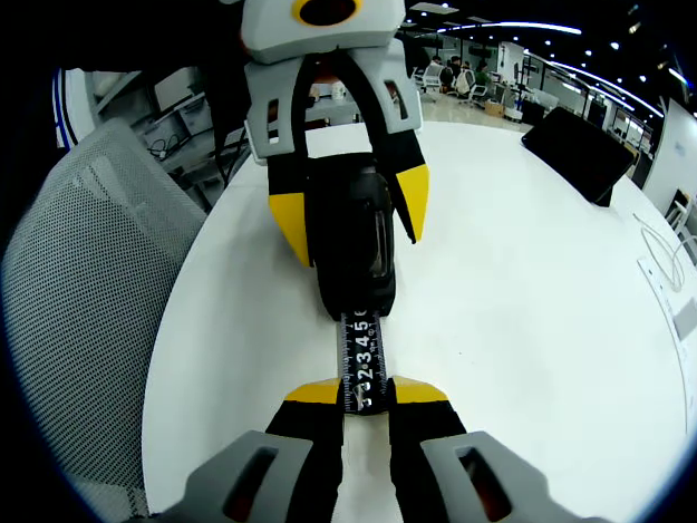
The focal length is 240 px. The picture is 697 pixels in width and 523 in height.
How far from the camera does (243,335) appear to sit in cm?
14.9

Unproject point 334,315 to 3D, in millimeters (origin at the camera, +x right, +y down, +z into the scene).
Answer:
(-9, 33, 144)

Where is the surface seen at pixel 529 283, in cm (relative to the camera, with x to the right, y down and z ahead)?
(14.4, 1.7, 14.9)

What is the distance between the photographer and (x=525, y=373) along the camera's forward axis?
10.6 cm

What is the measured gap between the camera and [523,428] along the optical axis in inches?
3.27

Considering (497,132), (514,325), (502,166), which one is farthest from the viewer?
(497,132)

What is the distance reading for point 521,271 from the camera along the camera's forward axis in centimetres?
15.7

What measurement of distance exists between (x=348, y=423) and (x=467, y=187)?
0.26m

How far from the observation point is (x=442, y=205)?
0.22 m

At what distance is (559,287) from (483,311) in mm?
87

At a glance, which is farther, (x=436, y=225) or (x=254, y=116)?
(x=436, y=225)

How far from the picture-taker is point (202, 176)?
117.6 cm

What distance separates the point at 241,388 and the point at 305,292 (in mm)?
82

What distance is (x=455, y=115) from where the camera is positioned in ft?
9.32

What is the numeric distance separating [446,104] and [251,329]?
4.79 m

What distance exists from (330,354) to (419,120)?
149 mm

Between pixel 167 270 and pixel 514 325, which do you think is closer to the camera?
pixel 514 325

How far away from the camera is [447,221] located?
0.20m

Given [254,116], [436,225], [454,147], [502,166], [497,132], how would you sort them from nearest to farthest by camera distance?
[254,116]
[436,225]
[502,166]
[454,147]
[497,132]

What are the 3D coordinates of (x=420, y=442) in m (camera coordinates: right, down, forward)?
(0.022, 0.056, 0.056)

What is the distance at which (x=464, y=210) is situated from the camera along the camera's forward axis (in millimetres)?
214

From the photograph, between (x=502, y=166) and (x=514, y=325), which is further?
(x=502, y=166)

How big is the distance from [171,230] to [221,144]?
842mm
